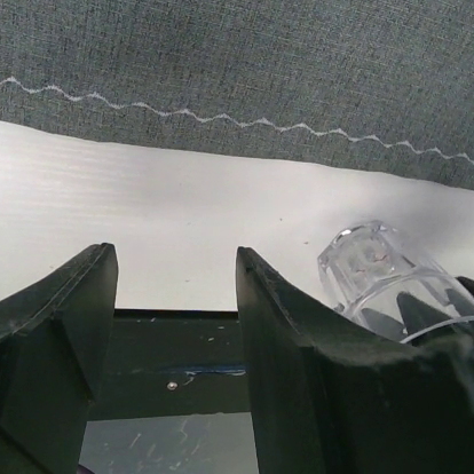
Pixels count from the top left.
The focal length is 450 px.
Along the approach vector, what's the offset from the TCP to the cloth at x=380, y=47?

Roughly 125 millimeters ahead of the tips.

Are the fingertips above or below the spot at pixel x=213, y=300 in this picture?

In the picture, the fingertips are above the spot at pixel x=213, y=300.

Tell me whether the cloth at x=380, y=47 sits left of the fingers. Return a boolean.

False

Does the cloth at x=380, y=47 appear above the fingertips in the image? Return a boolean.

True.

